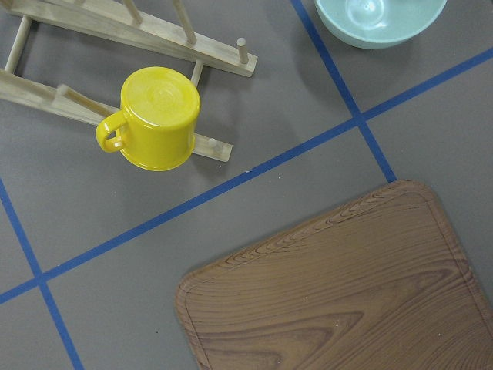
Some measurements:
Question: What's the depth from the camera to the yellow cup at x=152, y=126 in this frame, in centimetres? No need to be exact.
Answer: 29

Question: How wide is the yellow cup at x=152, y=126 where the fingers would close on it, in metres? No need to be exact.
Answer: 0.07

